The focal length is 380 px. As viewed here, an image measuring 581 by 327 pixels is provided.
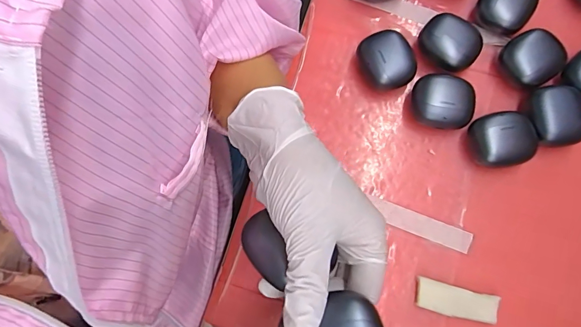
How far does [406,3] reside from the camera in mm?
393

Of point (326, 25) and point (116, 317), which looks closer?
point (116, 317)

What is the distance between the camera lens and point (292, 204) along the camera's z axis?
0.666 feet

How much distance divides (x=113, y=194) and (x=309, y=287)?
0.104 m

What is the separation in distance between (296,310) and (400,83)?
249 mm

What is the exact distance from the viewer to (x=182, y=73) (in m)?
0.176

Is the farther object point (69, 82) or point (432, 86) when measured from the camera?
point (432, 86)

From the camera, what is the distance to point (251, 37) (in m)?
0.249

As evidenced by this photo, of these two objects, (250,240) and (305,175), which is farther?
(250,240)

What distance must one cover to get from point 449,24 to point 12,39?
354mm

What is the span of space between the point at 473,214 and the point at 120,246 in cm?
30.0

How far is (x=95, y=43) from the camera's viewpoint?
0.145 m

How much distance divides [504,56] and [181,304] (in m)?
0.393

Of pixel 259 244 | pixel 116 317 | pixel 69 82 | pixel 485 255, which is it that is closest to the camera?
pixel 69 82

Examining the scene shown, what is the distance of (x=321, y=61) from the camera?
0.386 m

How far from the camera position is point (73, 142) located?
0.505 ft

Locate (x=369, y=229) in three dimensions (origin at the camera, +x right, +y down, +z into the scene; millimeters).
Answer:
(45, 37, 213)

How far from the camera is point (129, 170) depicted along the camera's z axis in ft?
0.565

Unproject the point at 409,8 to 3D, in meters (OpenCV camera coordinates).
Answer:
(0.125, -0.163, 0.393)

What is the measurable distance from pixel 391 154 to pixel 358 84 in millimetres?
78

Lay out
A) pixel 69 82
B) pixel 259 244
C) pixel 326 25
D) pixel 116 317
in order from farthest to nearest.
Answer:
pixel 326 25, pixel 259 244, pixel 116 317, pixel 69 82

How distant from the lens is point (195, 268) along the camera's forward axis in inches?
14.35

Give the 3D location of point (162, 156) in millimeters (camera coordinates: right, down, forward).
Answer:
(-65, -3, 191)
